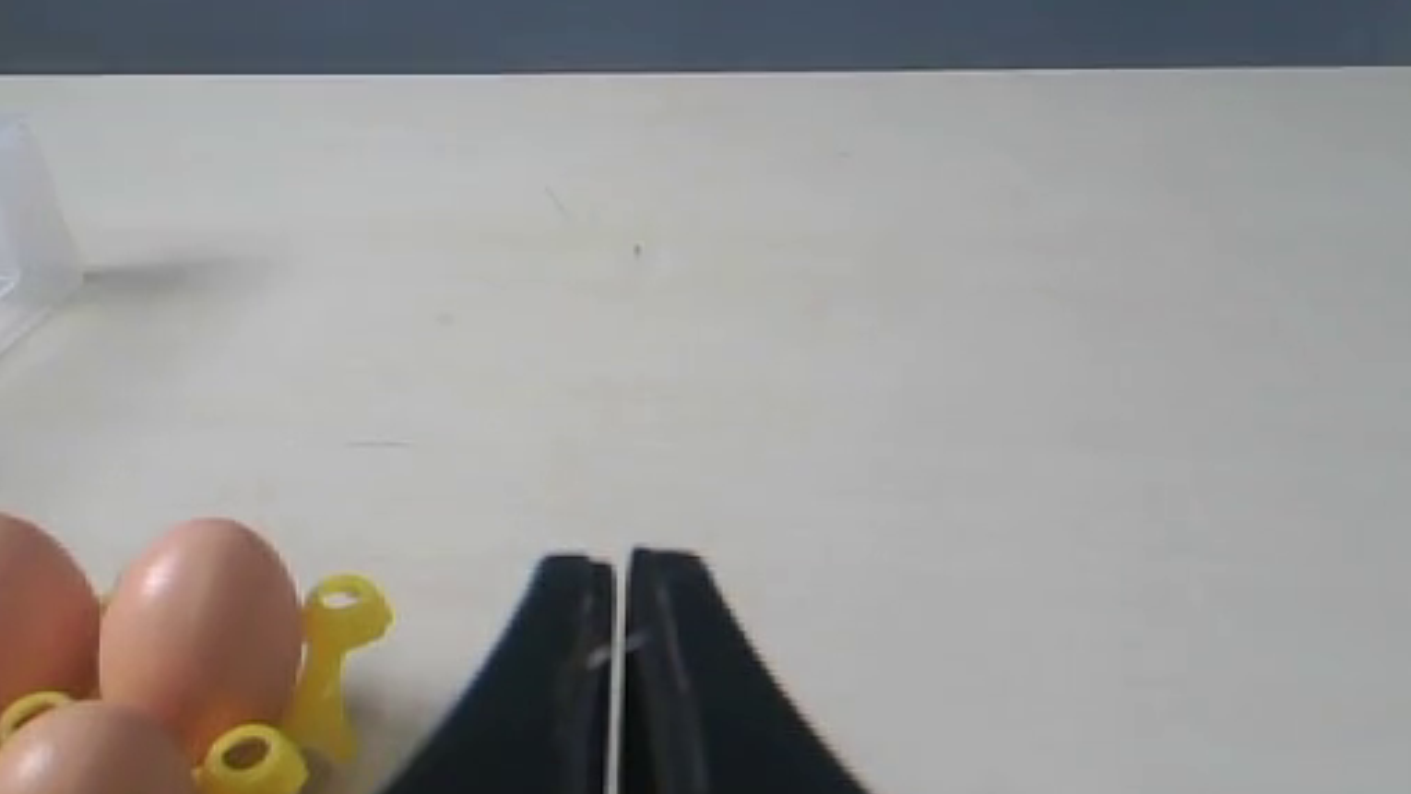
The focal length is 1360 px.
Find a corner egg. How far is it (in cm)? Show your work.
Location: (200, 640)
Opposite edges: (122, 575), (291, 691)
Size in pixels = √((291 − 122)² + (691 − 575)²) = 205 px
Real size ≈ 4.4 cm
Depth = focal length × real size / size in pixels = 1360 × 4.4 / 205 = 29.2 cm
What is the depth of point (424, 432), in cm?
42.9
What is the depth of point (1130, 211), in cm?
51.1
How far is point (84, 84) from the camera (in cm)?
68.3
